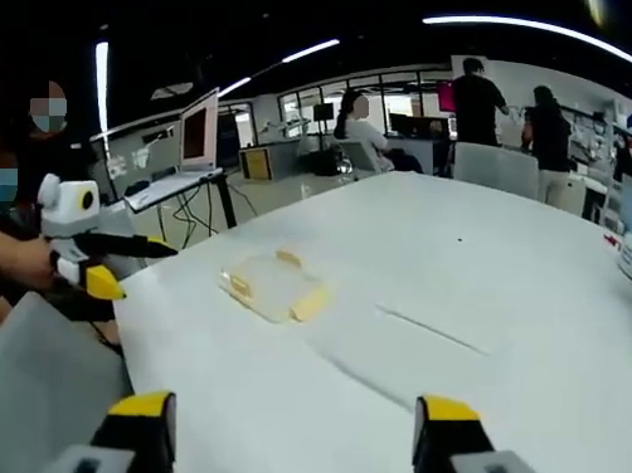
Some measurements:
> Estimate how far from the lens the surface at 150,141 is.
About 432.2 cm
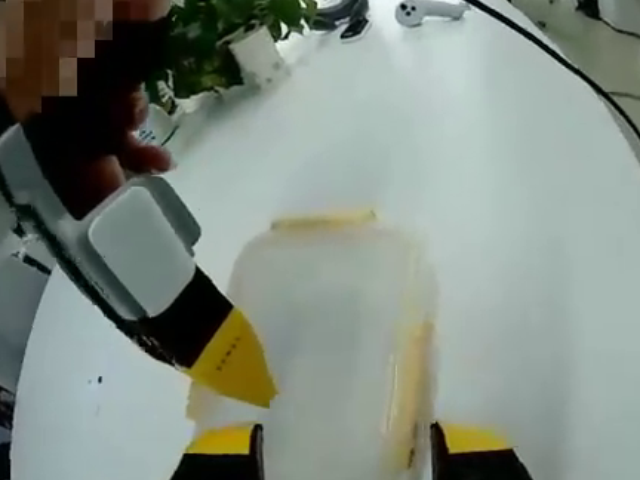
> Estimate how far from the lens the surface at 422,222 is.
About 23.1 cm
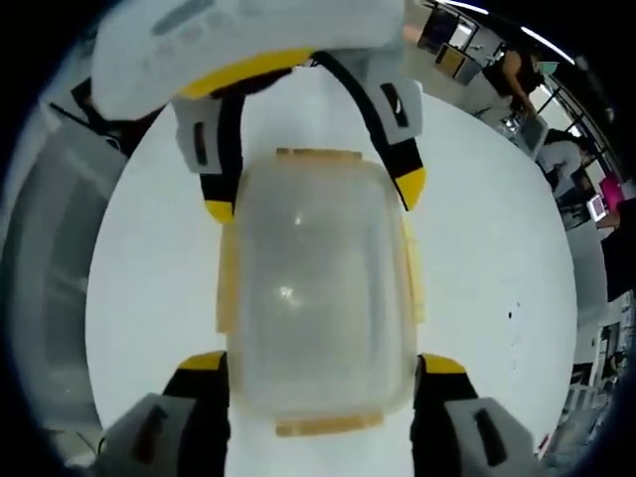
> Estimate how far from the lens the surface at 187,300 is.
About 16.3 cm
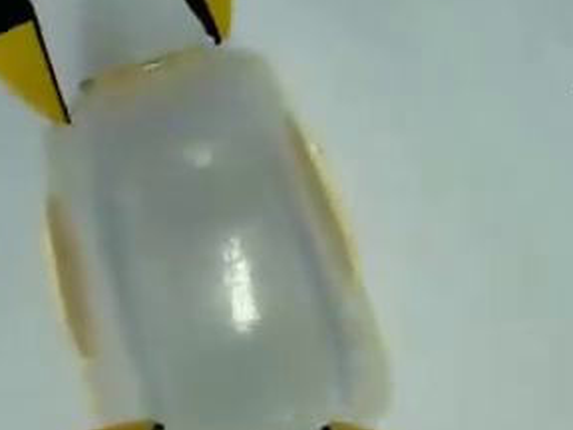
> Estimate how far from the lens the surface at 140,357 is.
About 20.3 cm
